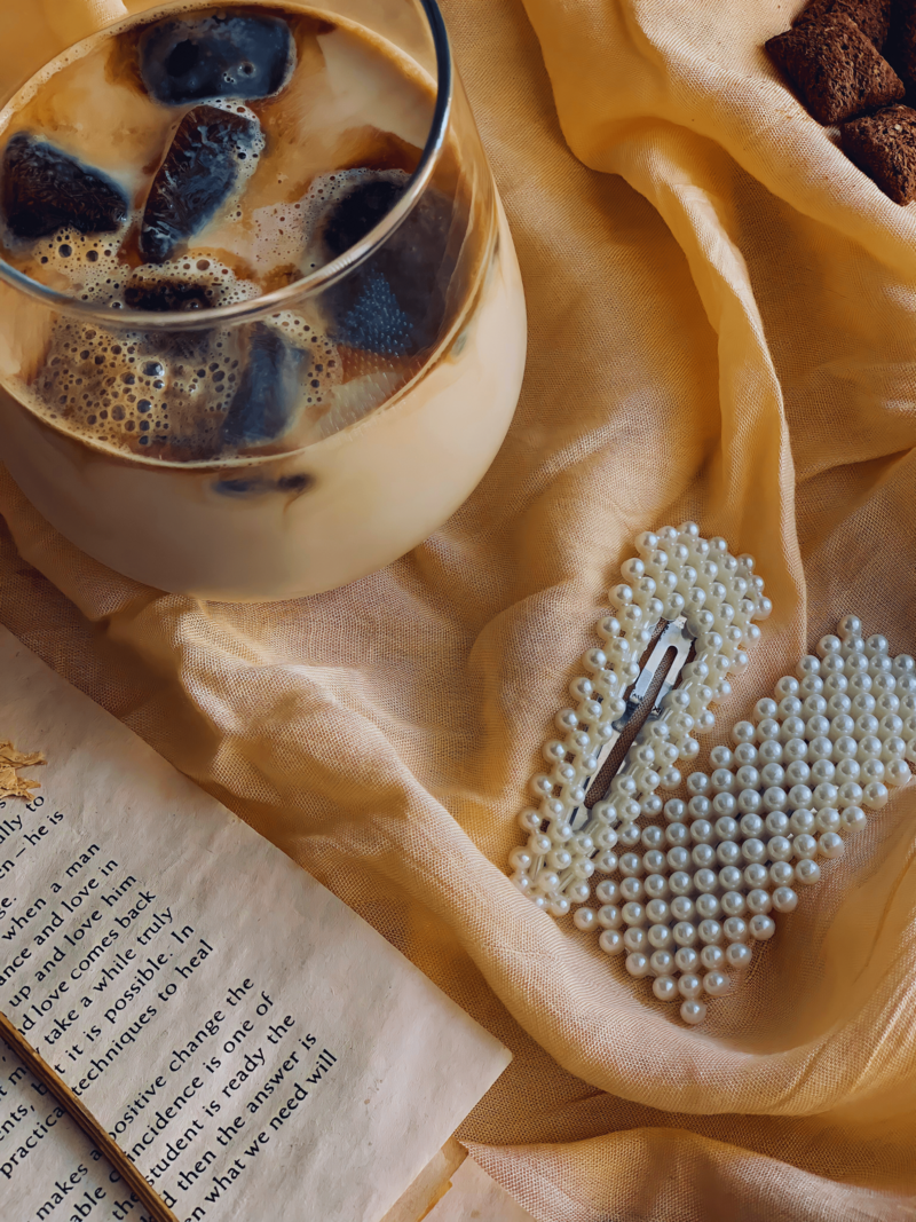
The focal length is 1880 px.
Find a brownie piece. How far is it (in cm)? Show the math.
Pixel: (836, 69)
Edges: (776, 34), (899, 101)
Apparent size = sqrt((899 - 776)**2 + (101 - 34)**2) = 140 px
Real size ~ 2.5 cm
Depth = focal length * real size / apparent size = 1880 * 2.5 / 140 = 33.6 cm
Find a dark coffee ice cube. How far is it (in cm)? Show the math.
Pixel: (392, 272)
Edges: (391, 356), (392, 182)
Apparent size = sqrt((392 - 391)**2 + (356 - 182)**2) = 174 px
Real size ~ 2.5 cm
Depth = focal length * real size / apparent size = 1880 * 2.5 / 174 = 27.0 cm
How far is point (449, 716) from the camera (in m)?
0.332
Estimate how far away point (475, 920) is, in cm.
29.9
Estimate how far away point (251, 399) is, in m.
0.264
